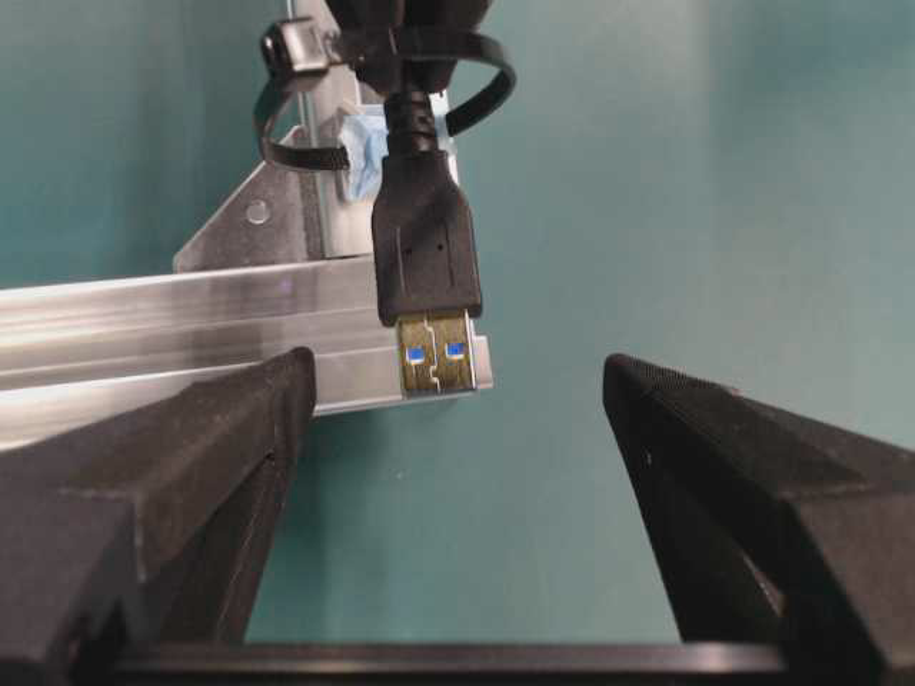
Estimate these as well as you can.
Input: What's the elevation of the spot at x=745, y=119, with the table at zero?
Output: It's 0.0 cm up.
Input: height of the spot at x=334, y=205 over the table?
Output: It's 2.9 cm up.
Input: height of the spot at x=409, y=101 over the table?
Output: Its height is 6.8 cm.
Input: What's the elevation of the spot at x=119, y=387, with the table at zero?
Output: Its height is 2.9 cm.
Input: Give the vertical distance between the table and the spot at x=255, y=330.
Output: It's 2.8 cm up.
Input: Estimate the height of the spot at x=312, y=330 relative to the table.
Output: Its height is 2.8 cm.
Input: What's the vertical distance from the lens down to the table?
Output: The camera is at 20.7 cm.
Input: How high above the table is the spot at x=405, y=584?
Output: It's 0.0 cm up.
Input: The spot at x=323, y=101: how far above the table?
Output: It's 3.1 cm up.
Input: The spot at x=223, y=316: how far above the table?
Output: It's 2.8 cm up.
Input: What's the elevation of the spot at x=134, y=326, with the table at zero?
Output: Its height is 2.8 cm.
